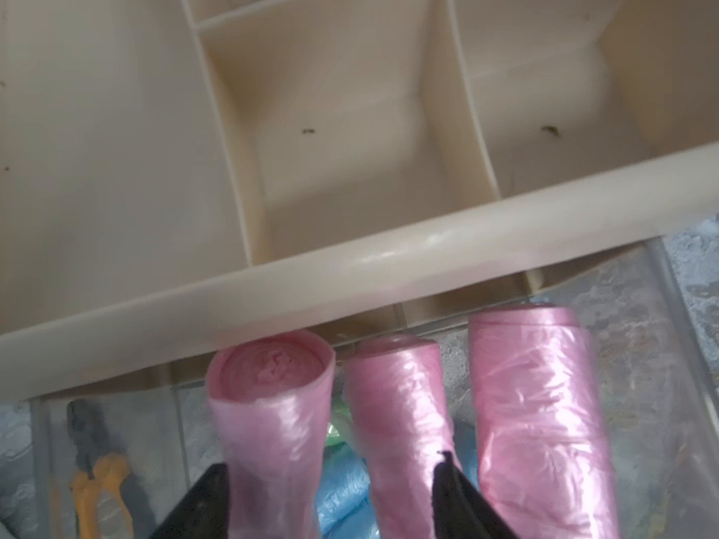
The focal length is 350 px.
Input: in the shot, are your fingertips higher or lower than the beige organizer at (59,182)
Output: Lower
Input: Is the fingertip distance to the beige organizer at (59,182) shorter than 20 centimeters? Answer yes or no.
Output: Yes
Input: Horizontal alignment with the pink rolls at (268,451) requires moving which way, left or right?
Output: Left
